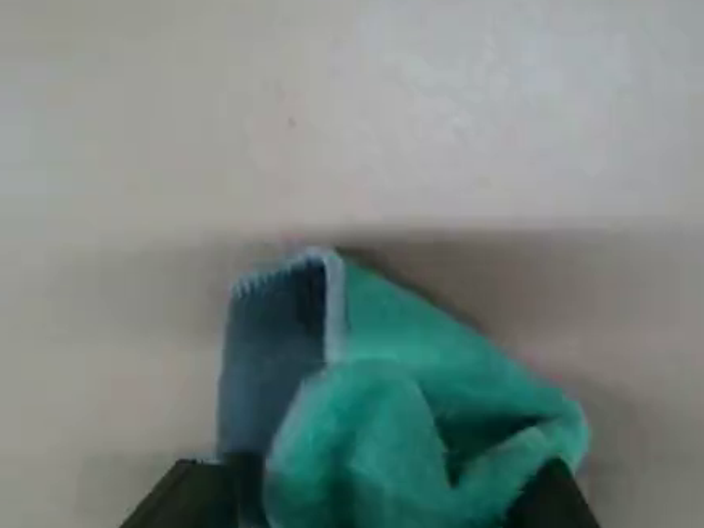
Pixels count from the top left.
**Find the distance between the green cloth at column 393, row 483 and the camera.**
126 millimeters

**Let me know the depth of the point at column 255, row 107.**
175 millimeters

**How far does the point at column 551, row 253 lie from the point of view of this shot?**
166 millimeters

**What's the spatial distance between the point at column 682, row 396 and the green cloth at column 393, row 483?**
92 millimeters

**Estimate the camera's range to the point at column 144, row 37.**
178 millimeters

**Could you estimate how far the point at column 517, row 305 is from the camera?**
169 millimeters

